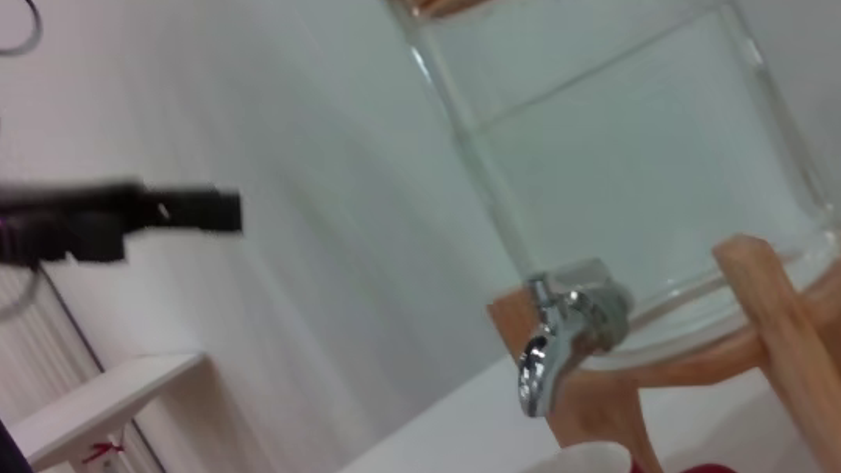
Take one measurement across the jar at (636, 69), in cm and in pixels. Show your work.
Actual size ≈ 13.8 cm
Opposite edges: (459, 150), (743, 21)
Apparent size = sqrt((743 - 459)^2 + (150 - 21)^2) = 312 px
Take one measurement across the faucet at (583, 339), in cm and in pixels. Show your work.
Actual size ≈ 3.9 cm
Opposite edges: (532, 334), (617, 343)
Apparent size = sqrt((617 - 532)^2 + (343 - 334)^2) = 85 px
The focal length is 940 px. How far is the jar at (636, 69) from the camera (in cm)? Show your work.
Distance from the camera = focal length * actual size / apparent size = 940 * 13.8 / 312 = 41.6 cm
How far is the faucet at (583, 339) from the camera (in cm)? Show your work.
Distance from the camera = focal length * actual size / apparent size = 940 * 3.9 / 85 = 43.1 cm
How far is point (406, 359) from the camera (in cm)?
110.8
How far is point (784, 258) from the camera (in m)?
0.40
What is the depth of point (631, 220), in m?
0.41
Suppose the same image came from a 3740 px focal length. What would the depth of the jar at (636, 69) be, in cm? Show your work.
Distance from the camera = focal length * actual size / apparent size = 3740 * 13.8 / 312 = 165.4 cm
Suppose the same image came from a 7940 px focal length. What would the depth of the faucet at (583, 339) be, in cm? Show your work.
Distance from the camera = focal length * actual size / apparent size = 7940 * 3.9 / 85 = 364.3 cm
